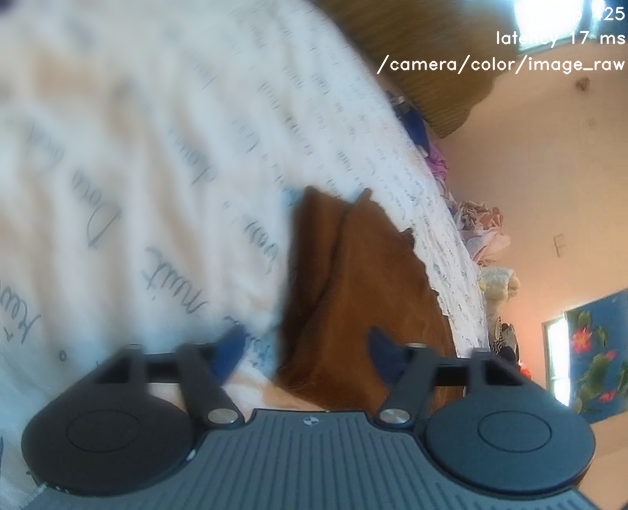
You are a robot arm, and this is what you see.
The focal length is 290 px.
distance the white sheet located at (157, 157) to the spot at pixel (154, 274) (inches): 3
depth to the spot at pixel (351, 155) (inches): 15
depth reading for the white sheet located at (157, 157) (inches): 6
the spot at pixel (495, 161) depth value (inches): 74
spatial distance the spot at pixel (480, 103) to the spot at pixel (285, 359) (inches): 92
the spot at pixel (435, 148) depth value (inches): 44
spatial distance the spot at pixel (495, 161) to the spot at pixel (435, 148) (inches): 50
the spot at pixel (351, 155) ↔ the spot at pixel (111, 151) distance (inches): 13
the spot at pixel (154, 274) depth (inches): 5
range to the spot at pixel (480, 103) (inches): 66
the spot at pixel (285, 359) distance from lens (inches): 8
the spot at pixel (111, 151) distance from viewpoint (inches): 5
